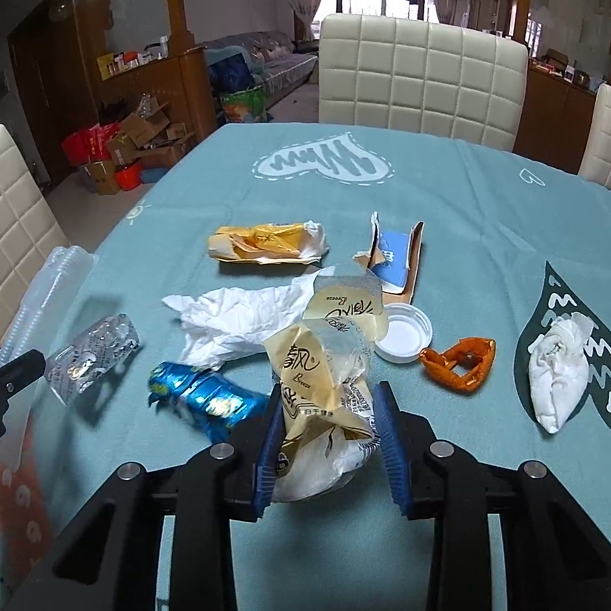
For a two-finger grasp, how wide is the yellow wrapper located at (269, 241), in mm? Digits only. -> 31
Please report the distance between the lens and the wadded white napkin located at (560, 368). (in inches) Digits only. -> 6.3
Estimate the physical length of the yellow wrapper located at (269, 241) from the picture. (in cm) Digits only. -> 9.0
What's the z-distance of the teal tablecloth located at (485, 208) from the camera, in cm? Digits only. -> 29.6
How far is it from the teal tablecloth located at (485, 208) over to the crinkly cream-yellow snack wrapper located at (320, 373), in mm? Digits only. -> 282
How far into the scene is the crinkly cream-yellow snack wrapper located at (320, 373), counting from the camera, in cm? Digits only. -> 11.2
